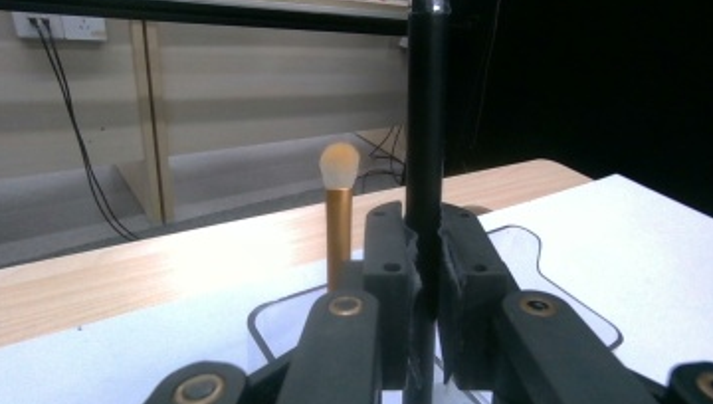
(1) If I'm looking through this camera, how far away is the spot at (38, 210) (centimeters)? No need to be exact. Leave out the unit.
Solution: 139
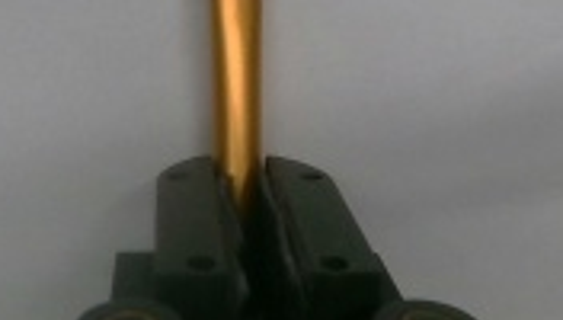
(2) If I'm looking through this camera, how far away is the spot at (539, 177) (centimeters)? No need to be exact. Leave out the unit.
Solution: 12
